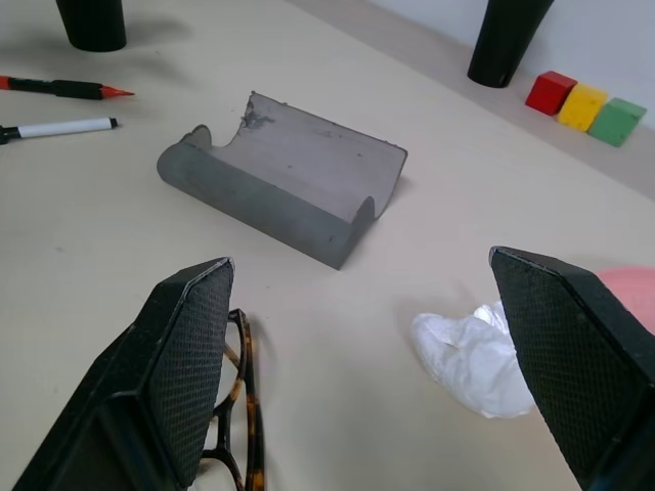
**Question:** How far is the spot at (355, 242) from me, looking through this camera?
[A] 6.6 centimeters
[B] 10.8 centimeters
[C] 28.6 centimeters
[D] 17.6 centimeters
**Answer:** [C]

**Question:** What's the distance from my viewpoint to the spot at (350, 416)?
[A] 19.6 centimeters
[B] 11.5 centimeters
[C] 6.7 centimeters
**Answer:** [A]

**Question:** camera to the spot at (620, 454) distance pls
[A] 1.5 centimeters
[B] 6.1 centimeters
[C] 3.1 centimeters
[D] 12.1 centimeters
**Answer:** [B]

